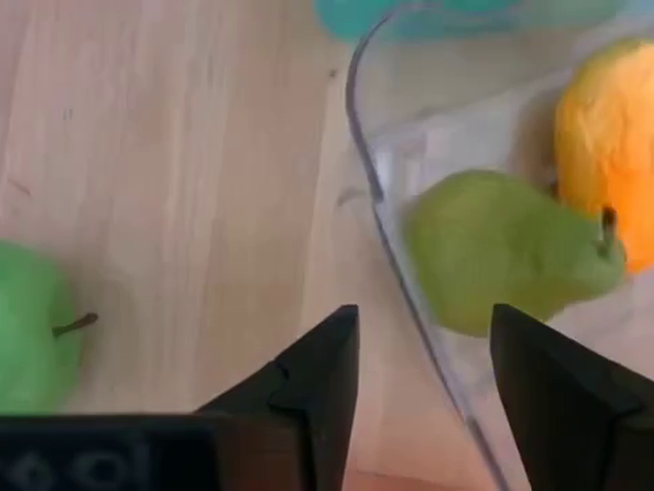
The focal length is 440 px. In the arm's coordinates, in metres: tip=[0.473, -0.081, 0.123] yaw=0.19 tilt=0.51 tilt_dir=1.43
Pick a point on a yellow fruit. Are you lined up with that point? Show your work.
Yellow fruit: at (619, 122)
Spot straight below the gripper: (362, 311)
Gap right in the picture ≈ 0.107 m
Gap up in the picture ≈ 0.084 m
Picture right, in the arm's axes = (cos(yaw), sin(yaw)) = (cos(0.19), sin(0.19)) = (0.982, 0.189)
Picture up, in the arm's axes = (-sin(yaw), cos(yaw)) = (-0.189, 0.982)
Move = gap right · picture right + gap up · picture up = 0.107 · (0.982, 0.189) + 0.084 · (-0.189, 0.982) = (0.089, 0.103) m
Target = tip + move = (0.473, -0.081) + (0.089, 0.103) = (0.562, 0.022) m
Length of the move = √(0.089² + 0.103²) = 0.136 m
Lined up (within 0.02 m)? 0.136 ≥ 0.02, so no
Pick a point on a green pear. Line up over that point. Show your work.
Green pear: at (507, 247)
Spot straight below the gripper: (362, 311)
Gap right in the picture ≈ 0.051 m
Gap up in the picture ≈ 0.027 m
Picture right, in the arm's axes = (cos(yaw), sin(yaw)) = (cos(0.19), sin(0.19)) = (0.982, 0.189)
Picture up, in the arm's axes = (-sin(yaw), cos(yaw)) = (-0.189, 0.982)
Move = gap right · picture right + gap up · picture up = 0.051 · (0.982, 0.189) + 0.027 · (-0.189, 0.982) = (0.045, 0.036) m
Target = tip + move = (0.473, -0.081) + (0.045, 0.036) = (0.518, -0.045) m
Length of the move = √(0.045² + 0.036²) = 0.058 m
Lined up already (within 0.02 m)? 0.058 ≥ 0.02, so no
